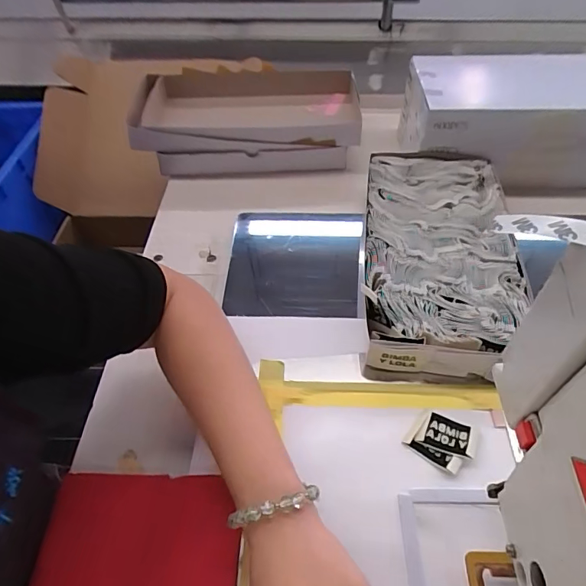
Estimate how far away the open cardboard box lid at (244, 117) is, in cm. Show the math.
Opposite edges: (127, 123), (362, 123)
Actual span ≈ 36.7 cm
Span in pixels = 362 − 127 = 235 px
Focal length ≈ 440 px
Depth = focal length × actual span / span in pixels = 440 × 36.7 / 235 = 68.7 cm
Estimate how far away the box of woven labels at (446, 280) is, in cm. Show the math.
Opposite edges: (442, 154), (442, 380)
Actual span ≈ 25.9 cm
Span in pixels = 380 − 154 = 226 px
Depth = focal length × actual span / span in pixels = 440 × 25.9 / 226 = 50.4 cm
